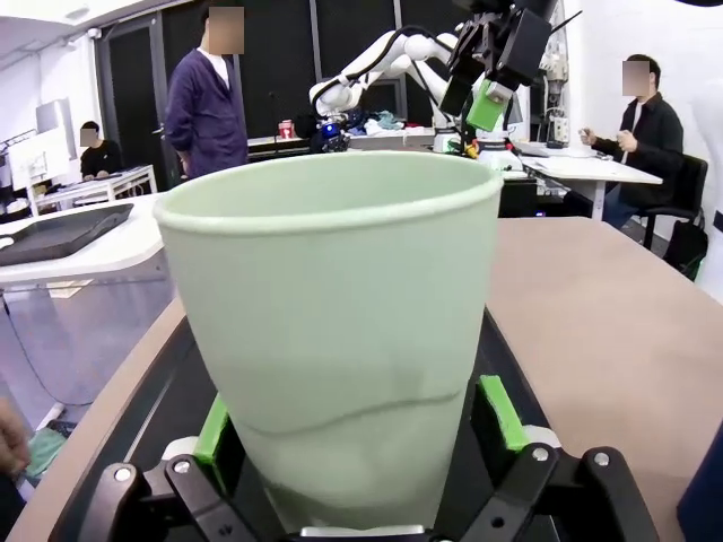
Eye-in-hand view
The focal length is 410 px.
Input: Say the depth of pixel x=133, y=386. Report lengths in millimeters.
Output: 284
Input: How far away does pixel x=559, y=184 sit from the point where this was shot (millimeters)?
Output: 1988
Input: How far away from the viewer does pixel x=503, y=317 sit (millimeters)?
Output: 344
